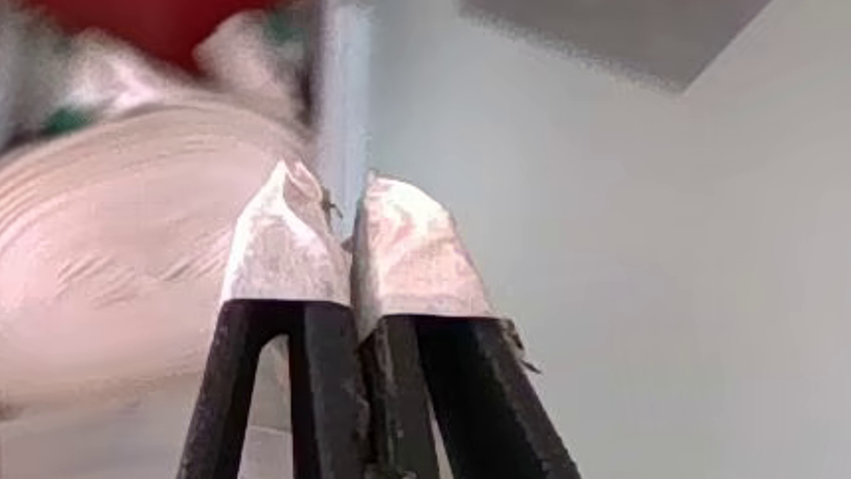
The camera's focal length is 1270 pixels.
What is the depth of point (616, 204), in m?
0.585
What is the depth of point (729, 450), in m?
0.531
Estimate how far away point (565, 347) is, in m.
0.633
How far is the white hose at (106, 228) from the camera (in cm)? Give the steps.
Real size ≈ 17.5 cm
Opposite edges: (81, 129), (147, 384)
Size in pixels = √((147 − 81)² + (384 − 129)²) = 263 px
Distance from the camera = focal length × real size / size in pixels = 1270 × 17.5 / 263 = 84.5 cm
